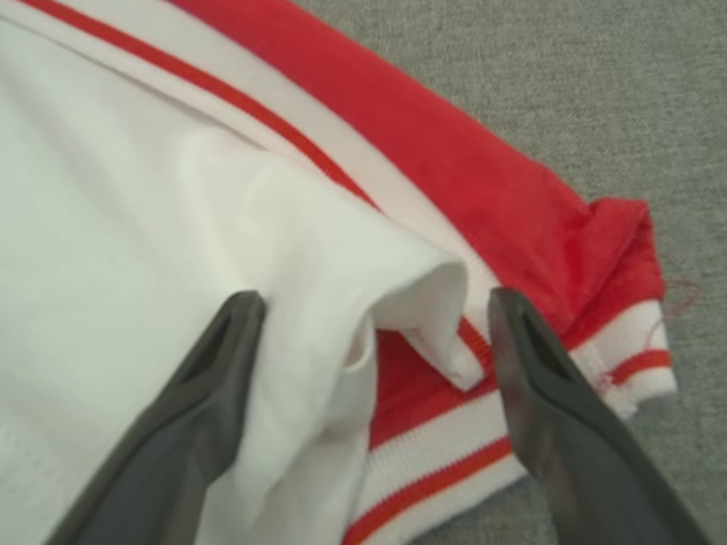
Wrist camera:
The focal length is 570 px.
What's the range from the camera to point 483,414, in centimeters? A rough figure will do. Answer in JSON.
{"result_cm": 11}

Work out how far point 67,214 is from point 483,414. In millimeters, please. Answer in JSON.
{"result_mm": 103}

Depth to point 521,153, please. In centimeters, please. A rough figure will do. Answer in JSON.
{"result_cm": 13}

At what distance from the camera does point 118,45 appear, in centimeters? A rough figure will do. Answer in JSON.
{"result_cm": 15}

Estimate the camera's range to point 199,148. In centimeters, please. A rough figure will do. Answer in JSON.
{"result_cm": 14}

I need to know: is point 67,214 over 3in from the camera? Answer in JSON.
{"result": true}

